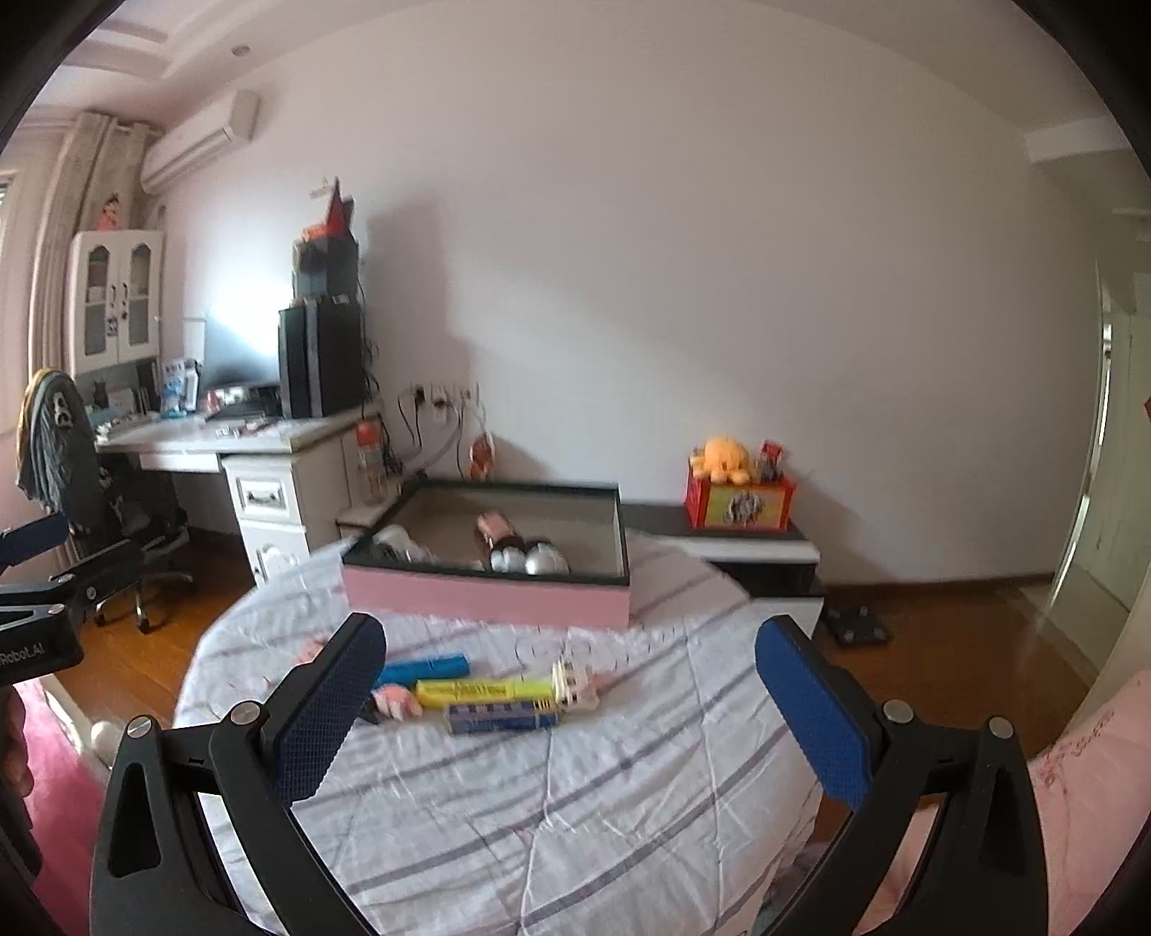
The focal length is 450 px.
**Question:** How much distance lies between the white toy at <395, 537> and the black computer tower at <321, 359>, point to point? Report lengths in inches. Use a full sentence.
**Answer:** Going straight from the white toy at <395, 537> to the black computer tower at <321, 359> covers 38.9 in.

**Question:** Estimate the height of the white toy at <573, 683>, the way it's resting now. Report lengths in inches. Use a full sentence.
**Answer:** As it sits, the white toy at <573, 683> is 0.9 in tall.

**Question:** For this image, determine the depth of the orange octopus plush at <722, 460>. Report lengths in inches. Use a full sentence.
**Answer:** The distance from the camera to the orange octopus plush at <722, 460> comes out to 49.6 in.

